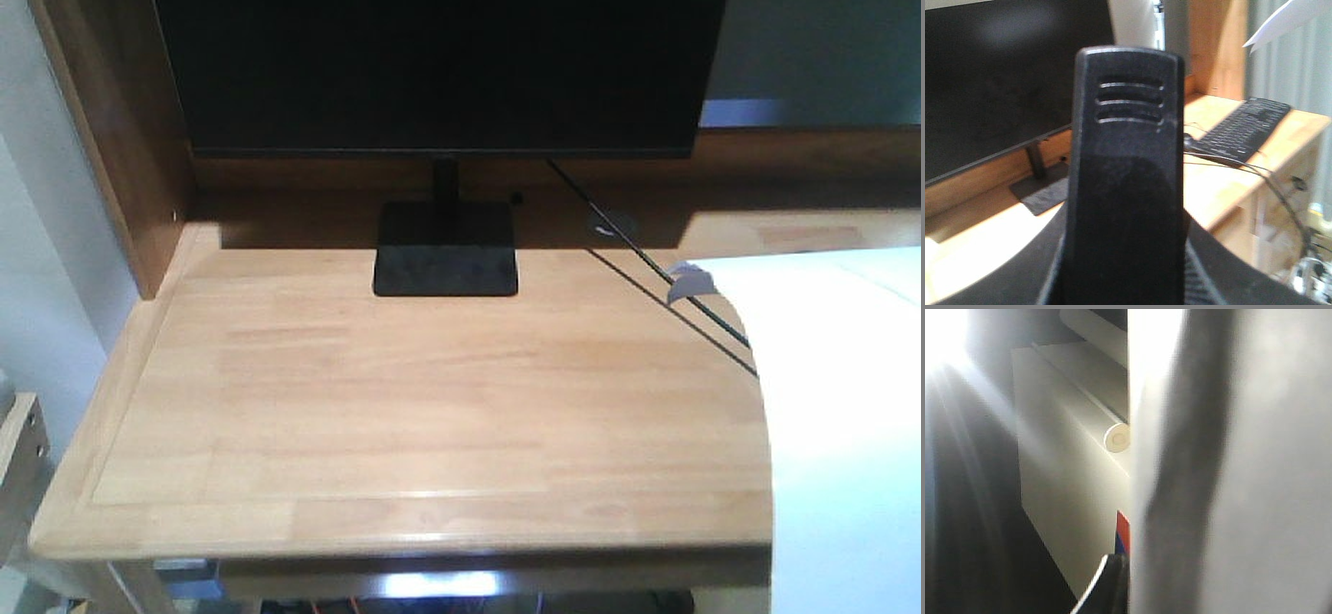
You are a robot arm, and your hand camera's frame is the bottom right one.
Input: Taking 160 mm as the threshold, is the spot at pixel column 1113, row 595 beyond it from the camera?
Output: no
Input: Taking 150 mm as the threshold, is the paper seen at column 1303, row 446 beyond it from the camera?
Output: no
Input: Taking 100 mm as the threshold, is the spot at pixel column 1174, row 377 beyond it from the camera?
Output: no
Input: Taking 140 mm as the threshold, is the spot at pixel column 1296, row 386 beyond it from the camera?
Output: no
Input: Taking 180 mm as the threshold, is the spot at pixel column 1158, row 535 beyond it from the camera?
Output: no
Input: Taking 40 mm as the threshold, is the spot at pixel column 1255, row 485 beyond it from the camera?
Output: yes
